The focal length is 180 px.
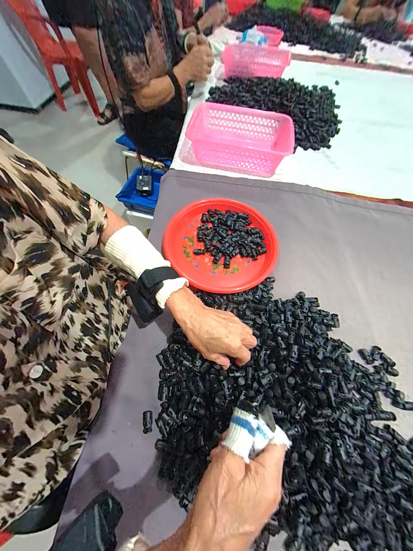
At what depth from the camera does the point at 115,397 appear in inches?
11.66

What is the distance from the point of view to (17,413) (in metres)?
0.175

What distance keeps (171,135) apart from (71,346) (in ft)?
2.947

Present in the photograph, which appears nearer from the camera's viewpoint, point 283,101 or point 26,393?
point 26,393

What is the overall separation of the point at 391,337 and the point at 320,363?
0.198 metres

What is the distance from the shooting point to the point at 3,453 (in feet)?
0.527

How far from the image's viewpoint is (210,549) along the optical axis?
0.131m

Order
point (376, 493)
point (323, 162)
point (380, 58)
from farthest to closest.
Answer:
1. point (380, 58)
2. point (323, 162)
3. point (376, 493)

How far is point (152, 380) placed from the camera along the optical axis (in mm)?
315

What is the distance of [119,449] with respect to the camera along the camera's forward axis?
27.0cm

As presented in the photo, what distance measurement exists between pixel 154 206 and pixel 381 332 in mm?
905

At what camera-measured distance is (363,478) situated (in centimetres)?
25.1

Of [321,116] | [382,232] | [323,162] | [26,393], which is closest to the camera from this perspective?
[26,393]

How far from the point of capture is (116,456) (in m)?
0.265

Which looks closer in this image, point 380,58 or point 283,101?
point 283,101

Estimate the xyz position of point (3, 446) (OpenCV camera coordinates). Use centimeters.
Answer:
(-18.2, 15.3, 16.1)

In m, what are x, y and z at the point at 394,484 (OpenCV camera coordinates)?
(0.266, 0.295, 0.254)

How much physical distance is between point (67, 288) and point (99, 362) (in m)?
0.119

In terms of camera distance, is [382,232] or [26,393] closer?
[26,393]

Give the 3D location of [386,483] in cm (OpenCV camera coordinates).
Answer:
(25.4, 29.4, 25.4)

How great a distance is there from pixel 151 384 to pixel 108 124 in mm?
2028

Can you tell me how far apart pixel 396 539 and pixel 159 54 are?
1.327 metres

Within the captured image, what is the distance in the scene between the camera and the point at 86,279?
0.928 feet
